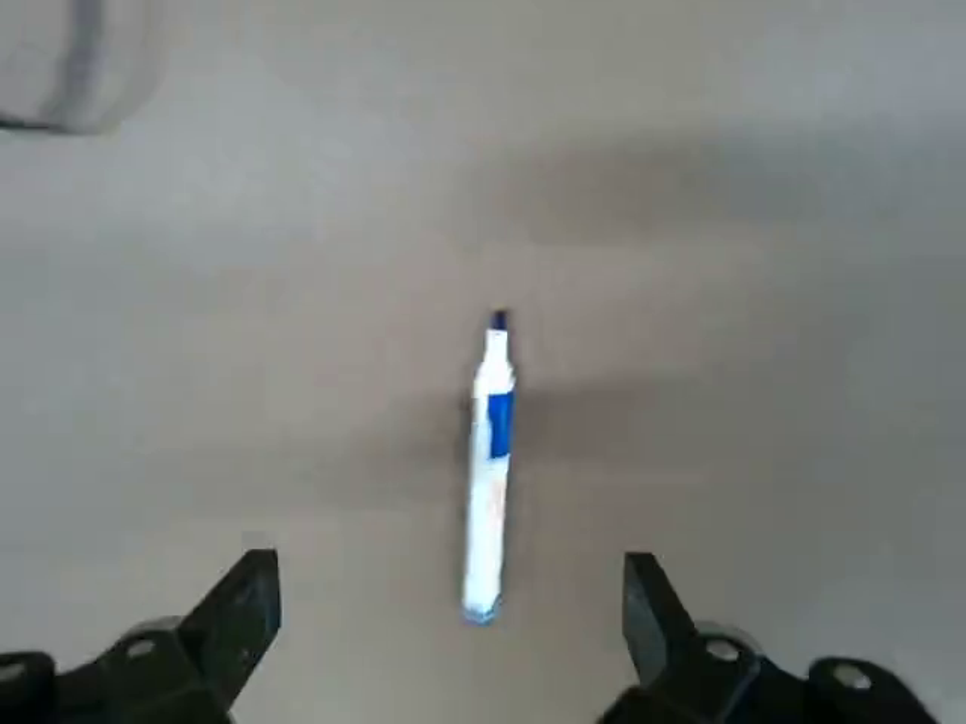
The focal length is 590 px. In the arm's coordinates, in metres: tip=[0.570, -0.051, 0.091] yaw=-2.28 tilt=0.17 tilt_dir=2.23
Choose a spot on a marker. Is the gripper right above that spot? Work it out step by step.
Marker: at (488, 468)
Where the gripper would land: (475, 435)
Offset right in the picture ≈ 0.005 m
Offset up in the picture ≈ -0.014 m
Picture right, in the arm's axes = (cos(yaw), sin(yaw)) = (cos(-2.28), sin(-2.28)) = (-0.651, -0.759)
Picture up, in the arm's axes = (-sin(yaw), cos(yaw)) = (0.759, -0.651)
Move = offset right × picture right + offset up × picture up = 0.005 × (-0.651, -0.759) + (-0.014) × (0.759, -0.651) = (-0.014, 0.005) m
Goal = tip + move = (0.570, -0.051) + (-0.014, 0.005) = (0.556, -0.046) m
Length of the move = √((-0.014)² + 0.005²) = 0.015 m
Lined up (within 0.02 m)? 0.015 < 0.02, so yes
